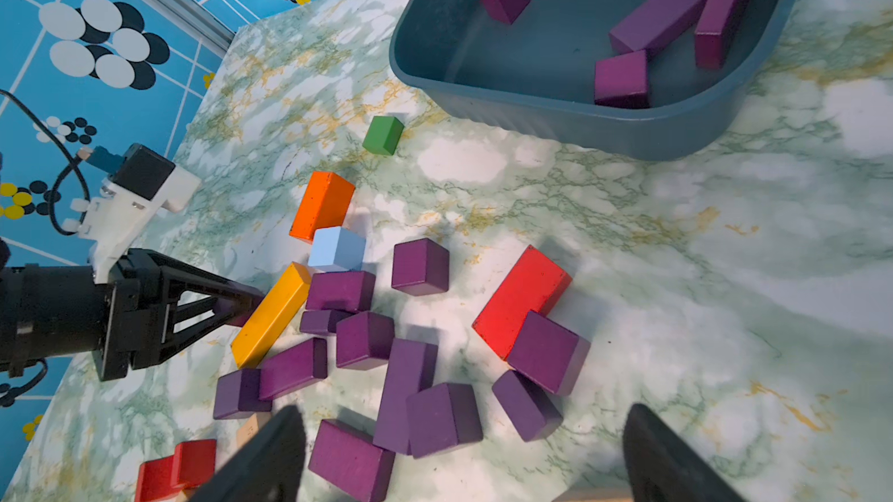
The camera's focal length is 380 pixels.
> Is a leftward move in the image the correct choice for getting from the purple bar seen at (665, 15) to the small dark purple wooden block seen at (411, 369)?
yes
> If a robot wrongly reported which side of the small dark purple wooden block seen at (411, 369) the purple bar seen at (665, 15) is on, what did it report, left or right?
left
